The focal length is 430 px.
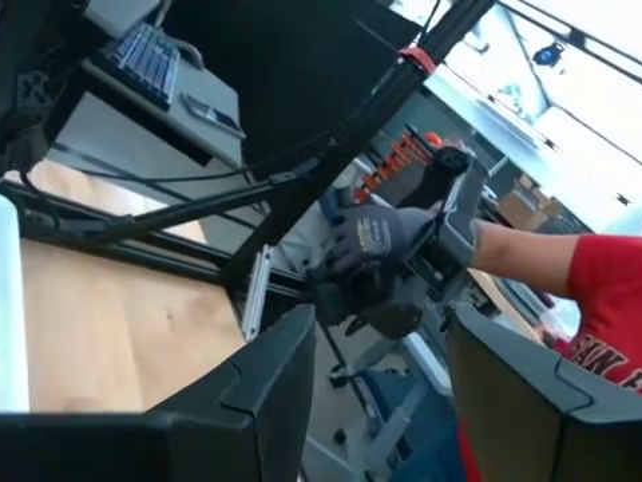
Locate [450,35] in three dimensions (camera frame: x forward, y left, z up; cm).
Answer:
(56.3, -17.0, 27.1)

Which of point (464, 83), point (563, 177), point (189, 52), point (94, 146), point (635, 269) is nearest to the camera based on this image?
point (635, 269)

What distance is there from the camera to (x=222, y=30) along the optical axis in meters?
2.909

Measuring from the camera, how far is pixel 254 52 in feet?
9.475

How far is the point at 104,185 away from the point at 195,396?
0.708m

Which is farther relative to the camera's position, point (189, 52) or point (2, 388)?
point (189, 52)

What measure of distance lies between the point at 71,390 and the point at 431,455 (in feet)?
3.030

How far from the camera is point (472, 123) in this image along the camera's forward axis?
16.593 ft

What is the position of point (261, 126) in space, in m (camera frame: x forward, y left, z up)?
(2.933, 0.395, 0.765)

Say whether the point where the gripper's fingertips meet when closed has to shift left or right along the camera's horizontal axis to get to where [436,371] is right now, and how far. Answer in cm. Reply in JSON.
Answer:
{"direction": "right", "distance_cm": 32.6}

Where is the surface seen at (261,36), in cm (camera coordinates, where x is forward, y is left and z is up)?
(282.7, 38.2, 131.9)

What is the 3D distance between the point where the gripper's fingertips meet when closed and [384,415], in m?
1.454

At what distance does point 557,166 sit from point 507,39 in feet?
5.104

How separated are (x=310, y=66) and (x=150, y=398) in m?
2.621

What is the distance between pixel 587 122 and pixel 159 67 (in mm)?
4728

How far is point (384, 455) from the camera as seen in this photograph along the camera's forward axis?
1364mm

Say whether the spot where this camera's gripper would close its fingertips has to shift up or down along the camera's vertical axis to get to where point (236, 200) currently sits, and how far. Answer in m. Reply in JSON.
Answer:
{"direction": "up", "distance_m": 0.076}

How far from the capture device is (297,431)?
0.081 metres

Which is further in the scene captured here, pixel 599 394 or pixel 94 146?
pixel 94 146

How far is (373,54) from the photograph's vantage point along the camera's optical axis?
2582 millimetres

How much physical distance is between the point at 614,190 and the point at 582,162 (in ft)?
1.501

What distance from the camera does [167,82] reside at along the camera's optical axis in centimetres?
94.3

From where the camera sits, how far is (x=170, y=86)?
0.940 metres

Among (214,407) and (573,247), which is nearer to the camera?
(214,407)

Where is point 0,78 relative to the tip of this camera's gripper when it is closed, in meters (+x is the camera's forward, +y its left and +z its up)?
(0.288, 0.299, 0.164)

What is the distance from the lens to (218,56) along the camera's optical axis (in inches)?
117.21

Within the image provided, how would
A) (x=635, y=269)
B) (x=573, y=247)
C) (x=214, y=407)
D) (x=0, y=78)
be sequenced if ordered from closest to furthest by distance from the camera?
1. (x=214, y=407)
2. (x=0, y=78)
3. (x=635, y=269)
4. (x=573, y=247)
